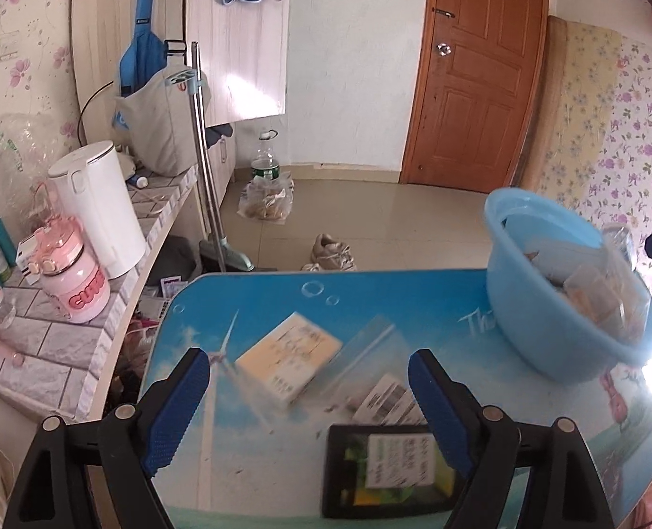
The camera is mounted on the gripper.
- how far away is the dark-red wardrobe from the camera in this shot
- I don't see the dark-red wardrobe anywhere in the frame.
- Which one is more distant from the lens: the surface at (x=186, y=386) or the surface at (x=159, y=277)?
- The surface at (x=159, y=277).
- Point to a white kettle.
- (x=93, y=207)
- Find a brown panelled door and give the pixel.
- (x=476, y=70)
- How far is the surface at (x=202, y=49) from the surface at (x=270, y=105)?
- Close to 32.2 cm.
